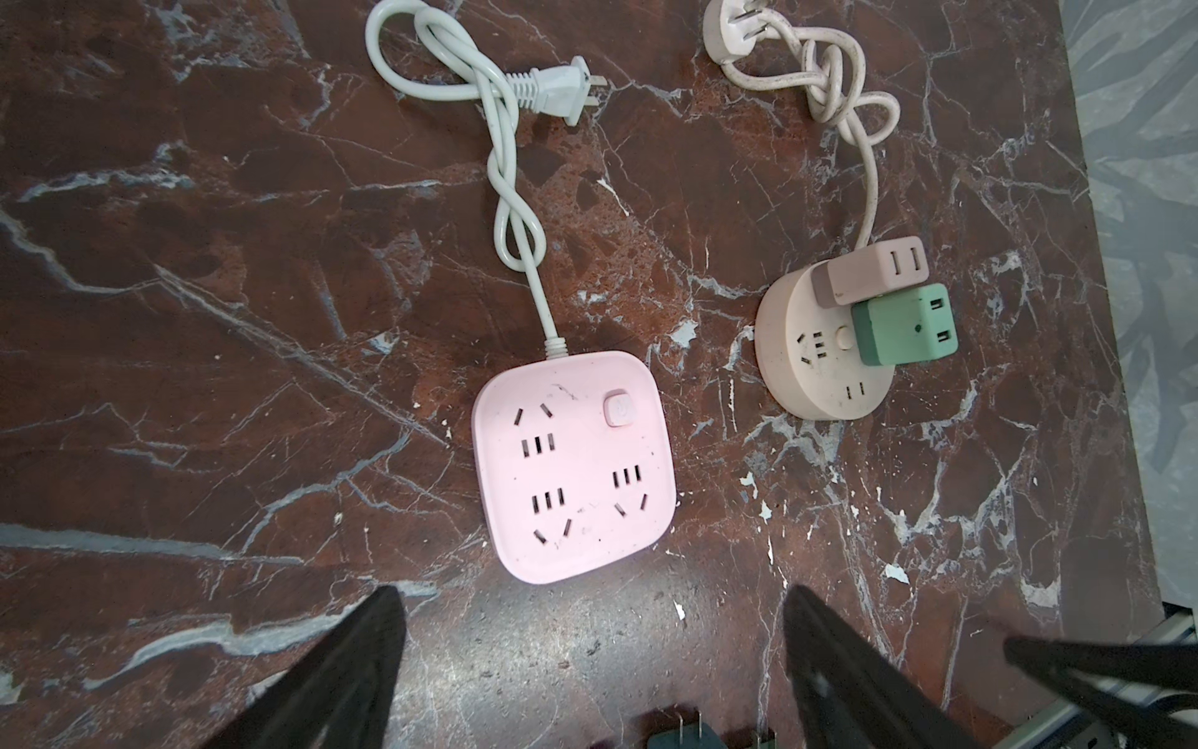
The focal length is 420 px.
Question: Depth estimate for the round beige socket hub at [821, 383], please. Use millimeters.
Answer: 268

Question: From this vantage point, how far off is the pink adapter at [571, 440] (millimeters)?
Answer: 207

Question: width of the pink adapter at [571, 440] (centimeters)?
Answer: 9.8

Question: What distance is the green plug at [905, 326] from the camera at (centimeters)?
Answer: 25.1

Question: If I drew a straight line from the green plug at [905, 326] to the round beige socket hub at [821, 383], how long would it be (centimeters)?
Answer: 5.5

